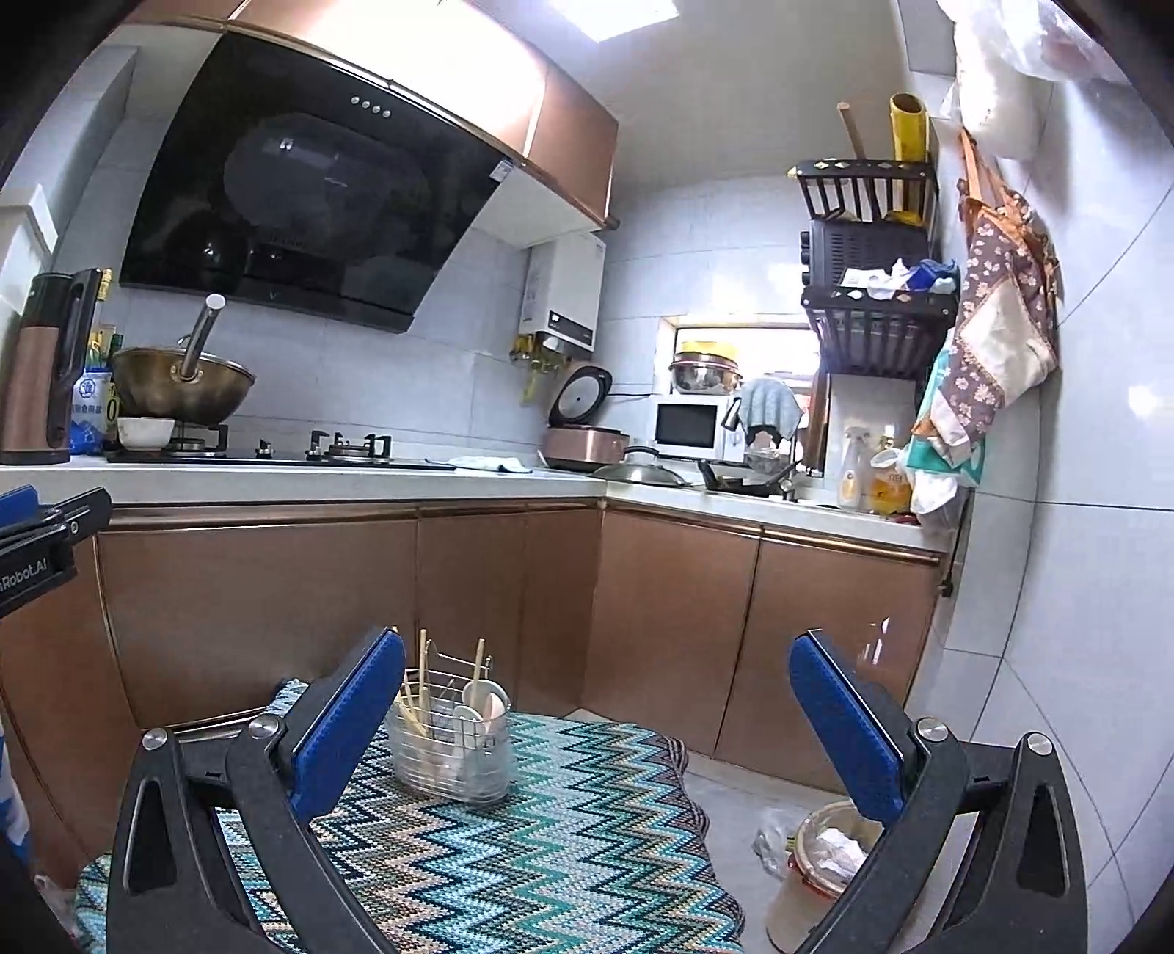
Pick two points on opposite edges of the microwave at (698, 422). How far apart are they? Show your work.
Actual span ≈ 24.5 cm
Opposite edges: (697, 459), (699, 395)
Span in pixels = √((699 - 697)² + (459 - 395)²) = 64 px
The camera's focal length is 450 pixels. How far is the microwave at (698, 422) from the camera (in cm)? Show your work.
Distance = focal length · actual span / span in pixels = 450 · 24.5 / 64 = 172.3 cm
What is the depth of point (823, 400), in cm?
140.2
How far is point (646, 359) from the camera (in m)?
1.825
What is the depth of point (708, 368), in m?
1.651
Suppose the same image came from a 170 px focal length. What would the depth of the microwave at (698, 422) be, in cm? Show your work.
Distance = focal length · actual span / span in pixels = 170 · 24.5 / 64 = 65.1 cm
